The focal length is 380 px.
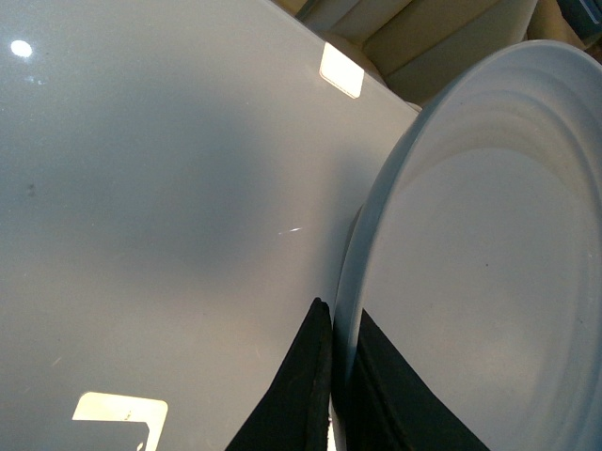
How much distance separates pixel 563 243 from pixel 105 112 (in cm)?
37.6

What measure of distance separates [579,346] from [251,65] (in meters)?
0.433

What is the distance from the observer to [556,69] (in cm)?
14.0

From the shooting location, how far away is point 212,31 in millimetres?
441

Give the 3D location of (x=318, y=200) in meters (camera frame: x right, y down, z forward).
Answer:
(0.024, -0.038, 0.484)

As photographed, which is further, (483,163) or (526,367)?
(526,367)

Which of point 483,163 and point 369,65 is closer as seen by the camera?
point 483,163

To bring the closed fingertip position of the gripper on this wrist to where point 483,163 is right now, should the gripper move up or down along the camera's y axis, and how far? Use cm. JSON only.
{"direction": "up", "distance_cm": 4.6}

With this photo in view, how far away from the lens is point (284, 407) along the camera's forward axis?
64 mm

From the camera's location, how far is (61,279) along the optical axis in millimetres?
308

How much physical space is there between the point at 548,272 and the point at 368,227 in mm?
128

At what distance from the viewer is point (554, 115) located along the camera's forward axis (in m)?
0.154

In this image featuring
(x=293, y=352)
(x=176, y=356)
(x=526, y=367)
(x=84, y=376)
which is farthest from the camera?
(x=176, y=356)

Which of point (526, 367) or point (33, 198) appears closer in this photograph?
point (526, 367)

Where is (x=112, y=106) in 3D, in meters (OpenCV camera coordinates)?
(-0.180, -0.119, 0.358)

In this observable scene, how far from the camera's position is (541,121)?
0.152m

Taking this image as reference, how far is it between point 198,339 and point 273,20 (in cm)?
41.6

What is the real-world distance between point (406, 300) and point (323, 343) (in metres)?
0.051

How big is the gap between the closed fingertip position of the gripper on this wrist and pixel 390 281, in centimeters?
2.5

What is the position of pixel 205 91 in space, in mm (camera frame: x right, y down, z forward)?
(-106, -156, 421)

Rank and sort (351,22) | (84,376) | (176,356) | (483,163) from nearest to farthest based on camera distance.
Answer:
(483,163)
(84,376)
(176,356)
(351,22)

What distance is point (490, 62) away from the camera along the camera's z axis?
0.117m

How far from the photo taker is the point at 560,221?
6.74 inches

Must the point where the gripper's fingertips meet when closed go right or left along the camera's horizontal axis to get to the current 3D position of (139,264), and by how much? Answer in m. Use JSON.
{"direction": "left", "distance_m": 0.157}

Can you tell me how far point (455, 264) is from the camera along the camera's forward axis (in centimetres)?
13.3

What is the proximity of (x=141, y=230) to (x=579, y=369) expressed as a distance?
0.340 metres

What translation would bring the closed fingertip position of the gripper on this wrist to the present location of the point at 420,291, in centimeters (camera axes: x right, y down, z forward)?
(3.1, -0.1, 2.2)
